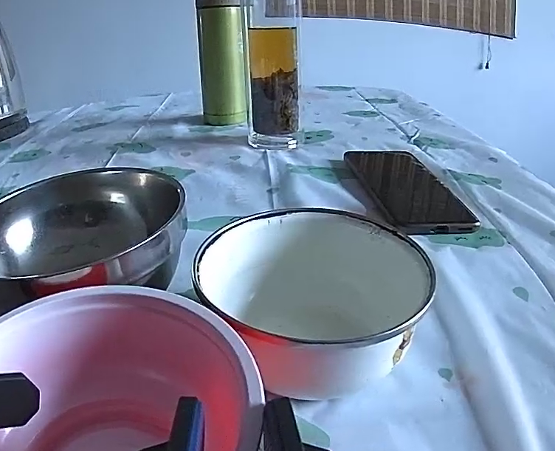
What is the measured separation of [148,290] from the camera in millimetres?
162

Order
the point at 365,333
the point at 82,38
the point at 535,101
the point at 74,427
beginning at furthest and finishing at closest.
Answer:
the point at 535,101
the point at 82,38
the point at 365,333
the point at 74,427

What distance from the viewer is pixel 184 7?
1.684 m

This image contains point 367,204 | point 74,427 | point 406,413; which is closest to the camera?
point 74,427

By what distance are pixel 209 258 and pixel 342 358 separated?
0.268 feet

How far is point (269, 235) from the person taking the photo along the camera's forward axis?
234mm

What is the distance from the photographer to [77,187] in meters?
0.265

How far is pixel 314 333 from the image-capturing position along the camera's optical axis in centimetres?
22.1

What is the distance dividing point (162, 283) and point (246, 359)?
0.280ft

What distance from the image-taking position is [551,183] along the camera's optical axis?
2095mm

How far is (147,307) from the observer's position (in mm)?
160

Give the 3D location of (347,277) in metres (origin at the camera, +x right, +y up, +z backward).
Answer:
(0.036, -0.026, -0.231)

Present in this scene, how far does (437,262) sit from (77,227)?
224 mm

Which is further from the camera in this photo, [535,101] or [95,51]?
[535,101]

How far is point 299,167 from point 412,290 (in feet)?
0.846

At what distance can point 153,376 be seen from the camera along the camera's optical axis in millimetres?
161

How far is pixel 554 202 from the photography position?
1.279 ft

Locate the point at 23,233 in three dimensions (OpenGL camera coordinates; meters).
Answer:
(-0.150, -0.001, -0.240)

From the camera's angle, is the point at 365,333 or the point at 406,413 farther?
the point at 365,333

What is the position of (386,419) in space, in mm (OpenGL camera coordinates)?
(47, -79, -174)

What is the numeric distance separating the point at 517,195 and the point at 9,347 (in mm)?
425

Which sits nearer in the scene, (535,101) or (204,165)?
(204,165)

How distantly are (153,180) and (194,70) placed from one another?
66.54 inches
